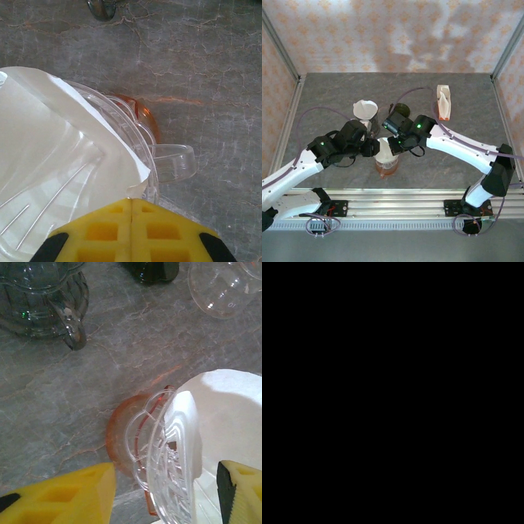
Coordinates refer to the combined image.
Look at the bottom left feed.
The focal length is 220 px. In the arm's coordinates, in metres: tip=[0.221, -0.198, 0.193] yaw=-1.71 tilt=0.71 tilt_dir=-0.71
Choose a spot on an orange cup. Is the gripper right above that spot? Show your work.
Orange cup: at (119, 437)
Spot straight below the gripper: (104, 439)
Error right in the image: about 0.019 m
Error up in the image: about 0.002 m
Image right, in the arm's axes = (cos(yaw), sin(yaw)) = (cos(-1.71), sin(-1.71)) = (-0.139, -0.990)
Image up, in the arm's axes = (-sin(yaw), cos(yaw)) = (0.990, -0.139)
Move = error right * image right + error up * image up = 0.019 * (-0.139, -0.990) + 0.002 * (0.990, -0.139) = (-0.001, -0.019) m
Goal = tip + move = (0.221, -0.198) + (-0.001, -0.019) = (0.220, -0.217) m
Length of the move = sqrt((-0.001)^2 + (-0.019)^2) = 0.019 m
Lined up (within 0.02 m)? 0.019 < 0.02, so yes
